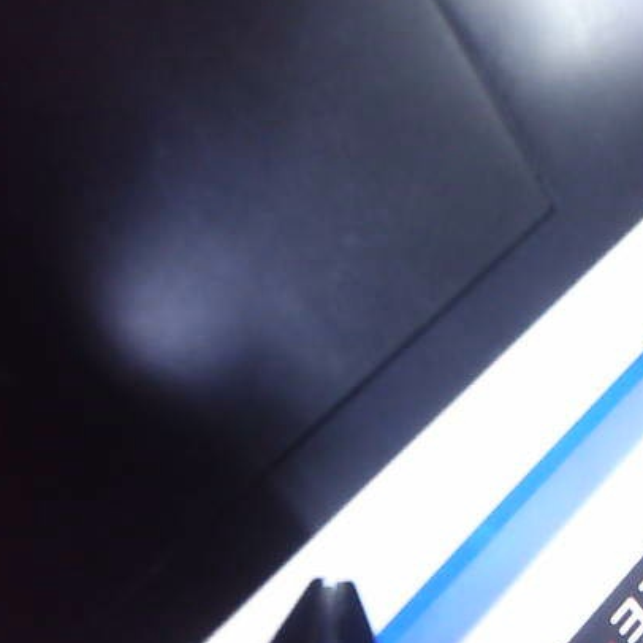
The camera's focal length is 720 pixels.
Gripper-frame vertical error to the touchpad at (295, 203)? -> up: 4.8 cm
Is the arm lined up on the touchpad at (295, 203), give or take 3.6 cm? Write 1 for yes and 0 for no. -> 0
